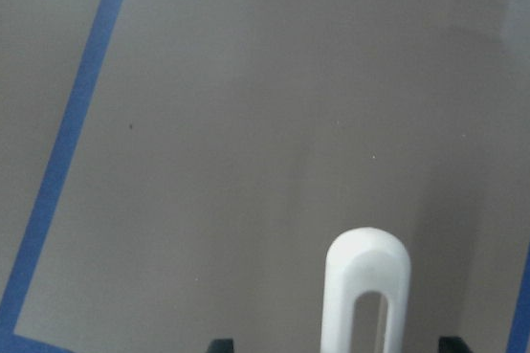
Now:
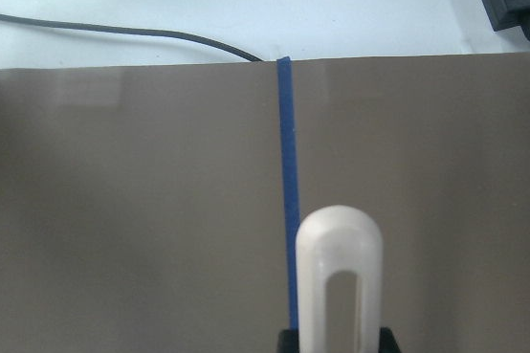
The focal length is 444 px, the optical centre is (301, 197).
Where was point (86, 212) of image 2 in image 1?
out of view
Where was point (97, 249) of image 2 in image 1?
out of view
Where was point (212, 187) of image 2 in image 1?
out of view
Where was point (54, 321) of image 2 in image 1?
out of view
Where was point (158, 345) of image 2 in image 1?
out of view
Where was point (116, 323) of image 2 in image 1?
out of view
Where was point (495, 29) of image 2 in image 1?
out of view
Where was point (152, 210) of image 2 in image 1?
out of view
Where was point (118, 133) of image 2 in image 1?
out of view
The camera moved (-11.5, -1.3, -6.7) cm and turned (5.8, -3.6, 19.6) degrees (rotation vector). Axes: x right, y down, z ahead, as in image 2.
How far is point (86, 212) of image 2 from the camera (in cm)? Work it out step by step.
Same point in image 1: out of view, so can't triangulate
Estimated depth ≈ 30.4 cm
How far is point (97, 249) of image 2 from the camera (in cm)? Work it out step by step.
Same point in image 1: out of view, so can't triangulate
Estimated depth ≈ 29.9 cm
